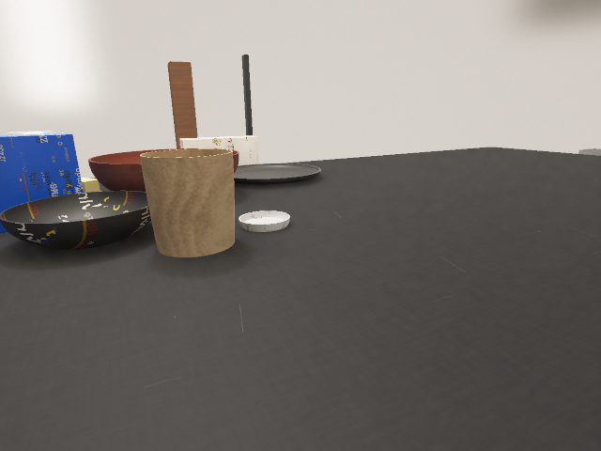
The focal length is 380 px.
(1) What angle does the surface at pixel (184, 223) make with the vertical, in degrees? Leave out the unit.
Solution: 3
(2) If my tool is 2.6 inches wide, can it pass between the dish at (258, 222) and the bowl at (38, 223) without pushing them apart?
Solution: Yes.
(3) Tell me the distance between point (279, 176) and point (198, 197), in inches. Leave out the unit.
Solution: 18.2
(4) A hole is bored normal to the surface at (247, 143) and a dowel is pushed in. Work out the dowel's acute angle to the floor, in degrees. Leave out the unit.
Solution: 0
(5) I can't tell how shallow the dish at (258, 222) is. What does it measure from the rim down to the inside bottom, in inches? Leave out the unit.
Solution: 0.3
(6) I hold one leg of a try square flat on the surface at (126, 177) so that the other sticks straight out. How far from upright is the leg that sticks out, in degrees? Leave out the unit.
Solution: 73
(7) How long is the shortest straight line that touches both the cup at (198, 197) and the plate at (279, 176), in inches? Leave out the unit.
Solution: 10.3
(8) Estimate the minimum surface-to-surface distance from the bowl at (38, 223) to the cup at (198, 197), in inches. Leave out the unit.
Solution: 0.4
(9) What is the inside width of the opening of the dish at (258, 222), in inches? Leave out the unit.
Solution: 2.4
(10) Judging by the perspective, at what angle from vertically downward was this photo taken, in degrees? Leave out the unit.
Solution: 73
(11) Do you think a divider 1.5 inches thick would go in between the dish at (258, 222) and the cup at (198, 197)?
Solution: No.
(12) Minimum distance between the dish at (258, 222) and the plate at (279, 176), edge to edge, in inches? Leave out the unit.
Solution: 8.0
